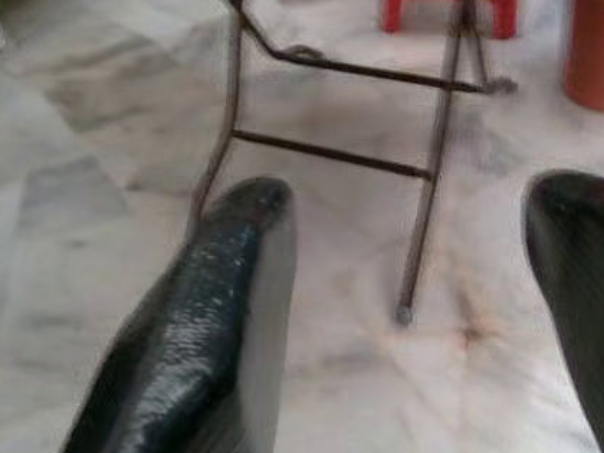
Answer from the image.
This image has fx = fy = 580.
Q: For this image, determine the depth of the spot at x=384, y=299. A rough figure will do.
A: 36 in or so.
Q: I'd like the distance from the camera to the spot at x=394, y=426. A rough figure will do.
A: It's 31 in away.
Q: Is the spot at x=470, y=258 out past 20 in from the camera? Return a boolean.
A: True
